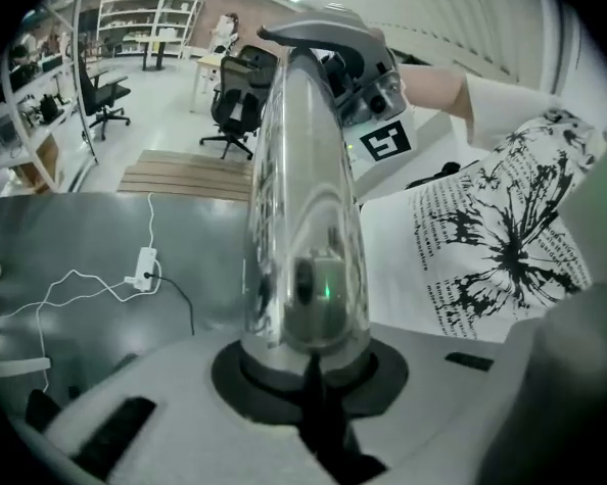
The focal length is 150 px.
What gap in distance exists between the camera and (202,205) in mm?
982

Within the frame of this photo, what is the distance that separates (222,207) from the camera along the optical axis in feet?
3.511

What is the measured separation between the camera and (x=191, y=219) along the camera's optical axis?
892 millimetres

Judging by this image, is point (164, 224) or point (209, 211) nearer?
point (164, 224)

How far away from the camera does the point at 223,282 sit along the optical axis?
0.873 meters

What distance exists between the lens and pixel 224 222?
103.0 cm

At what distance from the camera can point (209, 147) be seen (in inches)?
58.28

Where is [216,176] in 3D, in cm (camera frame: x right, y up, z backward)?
(-80.4, 60.7, -123.6)

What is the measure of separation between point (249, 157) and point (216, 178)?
71.1 centimetres

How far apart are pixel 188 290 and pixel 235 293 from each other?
0.905ft

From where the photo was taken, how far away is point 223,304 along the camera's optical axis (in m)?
0.816

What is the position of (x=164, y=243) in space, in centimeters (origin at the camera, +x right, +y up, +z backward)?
(-82.2, -1.3, -72.7)

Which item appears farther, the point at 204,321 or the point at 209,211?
the point at 209,211

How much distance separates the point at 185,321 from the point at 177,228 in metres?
0.558

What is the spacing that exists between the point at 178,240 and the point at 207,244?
187 mm

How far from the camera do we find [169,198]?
831 mm

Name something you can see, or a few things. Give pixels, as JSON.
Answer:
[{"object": "tube", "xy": [304, 202]}]
